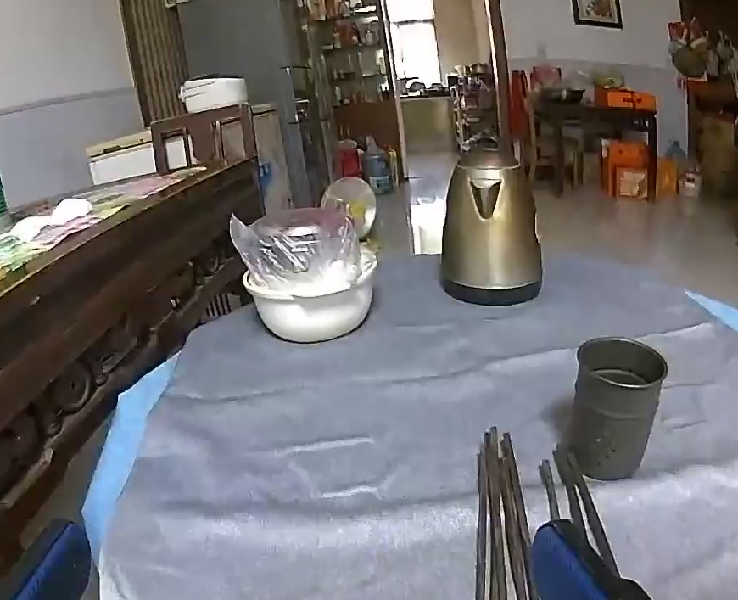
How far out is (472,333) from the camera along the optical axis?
2.210 ft

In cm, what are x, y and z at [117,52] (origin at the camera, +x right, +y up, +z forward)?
(-119.5, 129.1, 218.2)

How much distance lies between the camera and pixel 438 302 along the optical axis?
0.772 metres

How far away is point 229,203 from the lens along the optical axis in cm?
97.5

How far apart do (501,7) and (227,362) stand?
4.593 m

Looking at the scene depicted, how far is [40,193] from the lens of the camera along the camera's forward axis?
65.34 inches

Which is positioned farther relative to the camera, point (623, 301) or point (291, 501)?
point (623, 301)

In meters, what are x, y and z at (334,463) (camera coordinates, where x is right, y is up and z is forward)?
(-0.030, -0.150, 0.461)

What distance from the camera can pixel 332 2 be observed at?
4.258 m

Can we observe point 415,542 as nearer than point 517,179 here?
Yes

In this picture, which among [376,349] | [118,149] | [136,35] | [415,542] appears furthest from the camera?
[136,35]

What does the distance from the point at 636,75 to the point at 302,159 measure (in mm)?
3337

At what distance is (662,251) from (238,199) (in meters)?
2.606

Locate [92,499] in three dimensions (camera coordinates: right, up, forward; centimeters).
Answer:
(-26.5, -18.7, 42.3)

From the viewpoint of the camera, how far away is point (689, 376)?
0.534 m

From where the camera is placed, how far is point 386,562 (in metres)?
0.351

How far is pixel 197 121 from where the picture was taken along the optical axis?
1693 millimetres

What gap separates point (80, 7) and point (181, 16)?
0.957 m

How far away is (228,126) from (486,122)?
369.9cm

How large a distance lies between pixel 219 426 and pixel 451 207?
448mm

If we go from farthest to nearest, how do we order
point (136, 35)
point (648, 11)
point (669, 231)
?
point (648, 11) > point (669, 231) > point (136, 35)

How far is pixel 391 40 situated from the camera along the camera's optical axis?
4.414 m

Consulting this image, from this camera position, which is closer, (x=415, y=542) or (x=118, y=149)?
(x=415, y=542)
